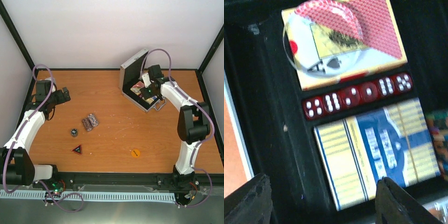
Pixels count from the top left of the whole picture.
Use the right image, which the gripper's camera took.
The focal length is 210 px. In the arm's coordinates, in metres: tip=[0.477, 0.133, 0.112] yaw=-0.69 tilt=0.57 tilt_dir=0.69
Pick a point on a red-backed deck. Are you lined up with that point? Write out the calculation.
Red-backed deck: at (378, 20)
Where the gripper would land: (315, 159)
Gap right in the picture ~ 0.051 m
Gap up in the picture ~ 0.114 m
Picture right, in the arm's axes = (cos(yaw), sin(yaw)) = (cos(-0.69), sin(-0.69)) = (0.771, -0.637)
Picture up, in the arm's axes = (-sin(yaw), cos(yaw)) = (0.637, 0.771)
Move = gap right * picture right + gap up * picture up = 0.051 * (0.771, -0.637) + 0.114 * (0.637, 0.771) = (0.112, 0.055) m
Goal = tip + move = (0.477, 0.133) + (0.112, 0.055) = (0.589, 0.188) m
Length of the move = sqrt(0.112**2 + 0.055**2) = 0.125 m
Lined up (within 0.02 m)? 0.125 >= 0.02, so no
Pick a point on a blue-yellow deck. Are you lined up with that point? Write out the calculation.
Blue-yellow deck: at (380, 148)
Where the gripper would land: (315, 159)
Gap right in the picture ~ 0.051 m
Gap up in the picture ~ 0.009 m
Picture right, in the arm's axes = (cos(yaw), sin(yaw)) = (cos(-0.69), sin(-0.69)) = (0.771, -0.637)
Picture up, in the arm's axes = (-sin(yaw), cos(yaw)) = (0.637, 0.771)
Move = gap right * picture right + gap up * picture up = 0.051 * (0.771, -0.637) + 0.009 * (0.637, 0.771) = (0.045, -0.026) m
Goal = tip + move = (0.477, 0.133) + (0.045, -0.026) = (0.522, 0.107) m
Length of the move = sqrt(0.045**2 + (-0.026)**2) = 0.052 m
Lined up (within 0.02 m)? 0.052 >= 0.02, so no
